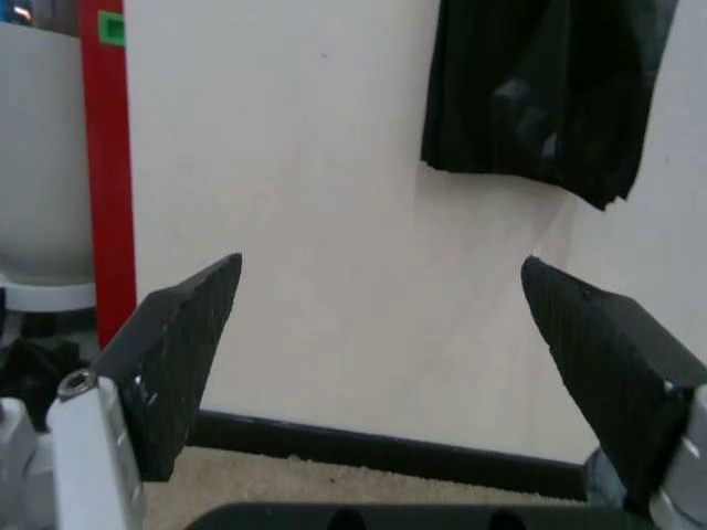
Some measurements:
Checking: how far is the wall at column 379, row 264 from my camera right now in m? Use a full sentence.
The camera depth at the wall at column 379, row 264 is 0.542 m.
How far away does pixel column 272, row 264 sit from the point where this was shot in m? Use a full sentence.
The camera depth at pixel column 272, row 264 is 0.545 m.
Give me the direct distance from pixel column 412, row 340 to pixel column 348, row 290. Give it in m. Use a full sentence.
As the crow flies, pixel column 412, row 340 to pixel column 348, row 290 is 0.119 m.
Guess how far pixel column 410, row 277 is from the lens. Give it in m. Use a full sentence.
In camera coordinates, pixel column 410, row 277 has a depth of 0.546 m.
